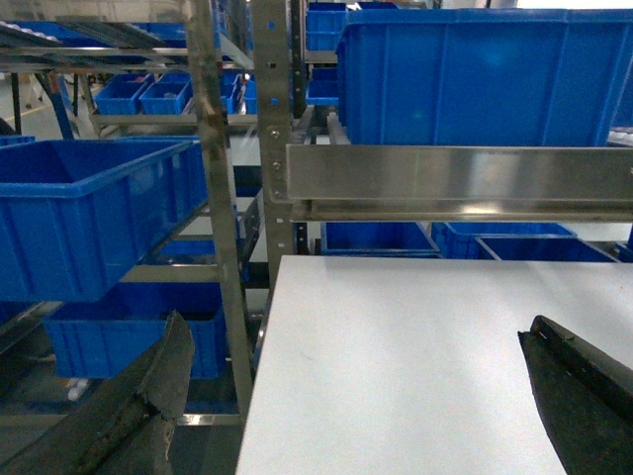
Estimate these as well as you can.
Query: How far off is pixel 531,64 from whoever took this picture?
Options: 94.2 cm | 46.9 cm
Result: 46.9 cm
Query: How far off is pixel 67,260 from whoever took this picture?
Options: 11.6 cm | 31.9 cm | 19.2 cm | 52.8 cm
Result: 52.8 cm
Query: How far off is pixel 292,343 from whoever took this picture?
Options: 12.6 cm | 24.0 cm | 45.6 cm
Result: 45.6 cm
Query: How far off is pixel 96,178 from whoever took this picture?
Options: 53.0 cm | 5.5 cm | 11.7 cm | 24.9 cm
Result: 53.0 cm
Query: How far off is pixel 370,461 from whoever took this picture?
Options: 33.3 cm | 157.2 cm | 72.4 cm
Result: 33.3 cm
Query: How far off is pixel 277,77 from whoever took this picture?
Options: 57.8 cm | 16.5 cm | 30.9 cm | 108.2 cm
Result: 57.8 cm
